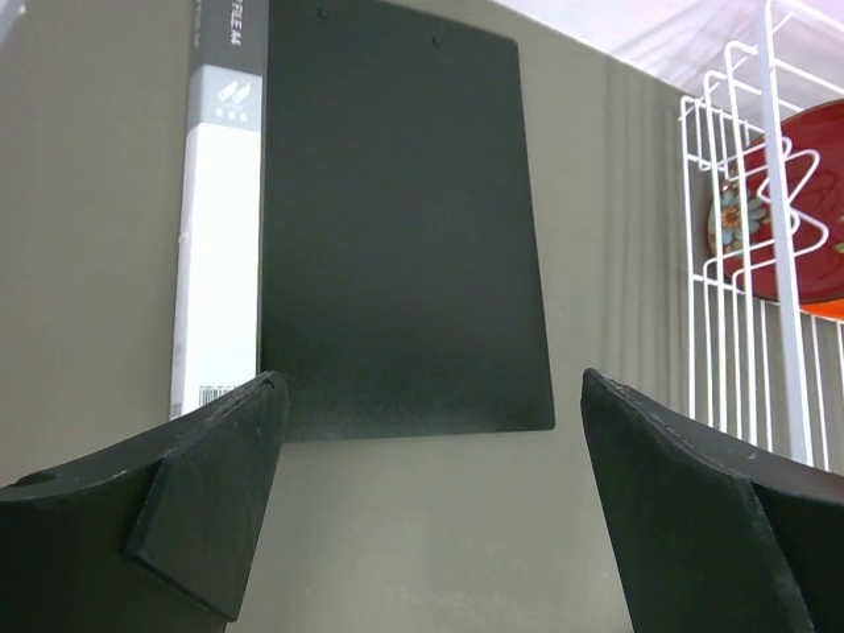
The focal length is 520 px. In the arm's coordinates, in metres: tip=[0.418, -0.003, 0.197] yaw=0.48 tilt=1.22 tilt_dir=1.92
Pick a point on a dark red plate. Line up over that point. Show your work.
Dark red plate: pixel (815, 128)
Going straight down, the gripper lands at: (337, 435)
Offset right in the picture ≈ 0.330 m
Offset up in the picture ≈ 0.229 m
Picture right, in the arm's axes = (cos(yaw), sin(yaw)) = (cos(0.48), sin(0.48)) = (0.887, 0.462)
Picture up, in the arm's axes = (-sin(yaw), cos(yaw)) = (-0.462, 0.887)
Move = offset right × picture right + offset up × picture up = 0.330 × (0.887, 0.462) + 0.229 × (-0.462, 0.887) = (0.187, 0.356) m
New position = tip + move = (0.418, -0.003) + (0.187, 0.356) = (0.605, 0.353) m
Distance to move = √(0.187² + 0.356²) = 0.402 m
Lined up already (within 0.02 m)? 0.402 ≥ 0.02, so no
